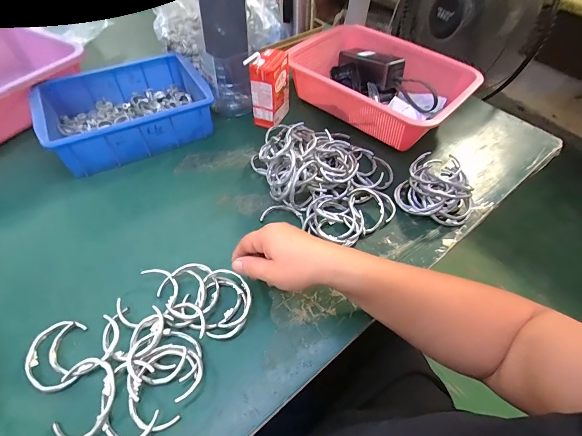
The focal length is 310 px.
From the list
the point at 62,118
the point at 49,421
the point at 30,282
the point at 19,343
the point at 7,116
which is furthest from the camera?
the point at 62,118

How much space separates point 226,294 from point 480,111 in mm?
591

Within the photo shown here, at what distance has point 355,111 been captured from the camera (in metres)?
0.515

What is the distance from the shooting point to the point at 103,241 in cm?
39.9

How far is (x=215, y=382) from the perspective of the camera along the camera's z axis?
1.022 feet

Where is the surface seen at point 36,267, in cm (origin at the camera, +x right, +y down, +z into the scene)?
(-30.3, 5.9, 37.3)

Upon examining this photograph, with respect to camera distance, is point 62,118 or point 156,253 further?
point 62,118

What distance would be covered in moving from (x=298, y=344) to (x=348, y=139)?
0.358 meters

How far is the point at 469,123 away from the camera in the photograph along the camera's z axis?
601mm

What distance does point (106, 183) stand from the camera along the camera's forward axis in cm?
45.9

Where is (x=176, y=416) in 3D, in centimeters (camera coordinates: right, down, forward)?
(-10.6, 18.3, 29.0)

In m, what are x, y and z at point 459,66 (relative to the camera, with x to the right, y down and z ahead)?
(0.288, -0.260, 0.540)

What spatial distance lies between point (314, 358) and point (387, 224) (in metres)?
0.206

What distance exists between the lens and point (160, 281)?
369 millimetres

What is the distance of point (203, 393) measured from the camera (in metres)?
0.304

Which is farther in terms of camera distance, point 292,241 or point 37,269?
point 37,269

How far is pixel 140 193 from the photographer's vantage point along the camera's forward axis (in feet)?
1.485

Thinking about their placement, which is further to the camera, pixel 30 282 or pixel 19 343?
pixel 30 282

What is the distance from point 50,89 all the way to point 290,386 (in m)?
0.568

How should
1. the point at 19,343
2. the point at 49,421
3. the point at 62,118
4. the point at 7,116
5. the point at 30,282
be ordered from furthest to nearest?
1. the point at 62,118
2. the point at 7,116
3. the point at 30,282
4. the point at 19,343
5. the point at 49,421

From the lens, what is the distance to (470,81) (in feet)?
1.707

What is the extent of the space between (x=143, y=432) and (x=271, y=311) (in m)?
0.156

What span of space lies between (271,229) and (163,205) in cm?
20.3
